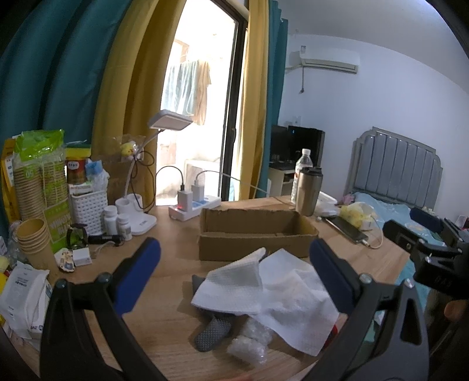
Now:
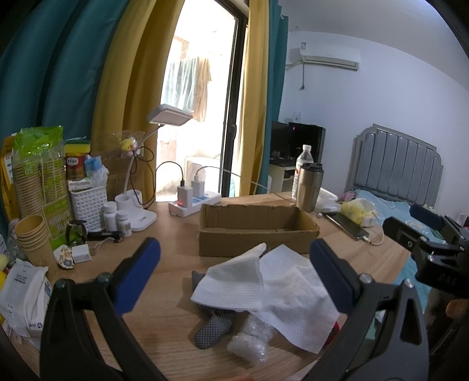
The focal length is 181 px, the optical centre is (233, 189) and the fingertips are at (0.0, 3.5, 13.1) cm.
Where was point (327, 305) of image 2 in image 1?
[326, 308]
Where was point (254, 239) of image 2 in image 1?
[253, 244]
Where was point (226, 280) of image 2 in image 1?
[226, 284]
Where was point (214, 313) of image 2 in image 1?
[214, 316]
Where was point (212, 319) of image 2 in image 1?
[212, 322]
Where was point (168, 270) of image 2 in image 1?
[168, 274]
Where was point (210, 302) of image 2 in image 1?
[210, 305]
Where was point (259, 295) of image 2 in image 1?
[258, 299]
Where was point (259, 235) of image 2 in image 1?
[258, 240]
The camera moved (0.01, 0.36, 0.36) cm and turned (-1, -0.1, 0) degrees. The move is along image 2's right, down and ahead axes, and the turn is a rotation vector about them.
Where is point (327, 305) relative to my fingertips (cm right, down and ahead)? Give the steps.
Same point in image 1: (326, 308)
Lens distortion: too large to triangulate
Estimated depth ≈ 19.0 cm
Right of the camera ≈ 13.4 cm
Down from the camera ≈ 16.5 cm
From the fingertips = (right, down, depth) - fingertips = (13.4, 16.5, 19.0) - (0.0, 3.5, 13.1) = (13.4, 13.0, 5.9) cm
Between the fingers? no
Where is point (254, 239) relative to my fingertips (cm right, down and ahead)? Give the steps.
Same point in image 1: (253, 244)
Lens distortion: small
Corrected for the turn = (253, 244) rotated by (1, 0.1, 0) degrees = (253, 241)
Disparity in y = 241 - 239 = 2 px, too small to triangulate
Estimated depth ≈ 33.9 cm
Right of the camera ≈ 4.1 cm
Down from the camera ≈ 9.7 cm
From the fingertips = (right, down, depth) - fingertips = (4.1, 9.7, 33.9) - (0.0, 3.5, 13.1) = (4.1, 6.2, 20.8) cm
Between the fingers? no
